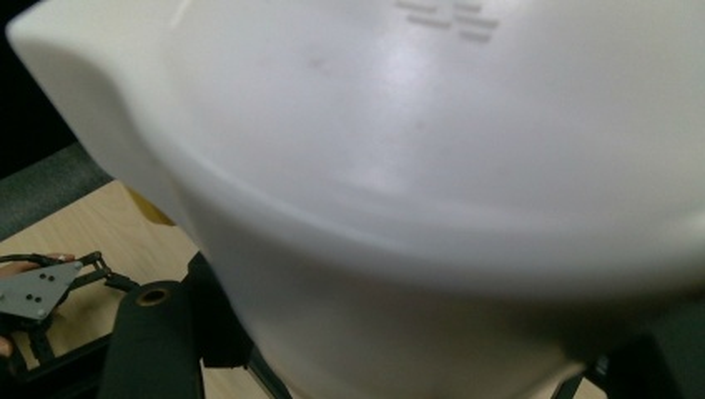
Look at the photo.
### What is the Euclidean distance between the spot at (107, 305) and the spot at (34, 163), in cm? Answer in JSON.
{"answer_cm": 105.1}

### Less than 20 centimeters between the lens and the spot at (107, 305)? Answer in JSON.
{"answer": false}

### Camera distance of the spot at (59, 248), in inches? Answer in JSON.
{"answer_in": 20.2}

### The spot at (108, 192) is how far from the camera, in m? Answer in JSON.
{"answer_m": 0.578}

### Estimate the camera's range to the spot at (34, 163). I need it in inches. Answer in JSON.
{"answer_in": 46.4}

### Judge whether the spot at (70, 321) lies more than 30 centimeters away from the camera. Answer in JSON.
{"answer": true}

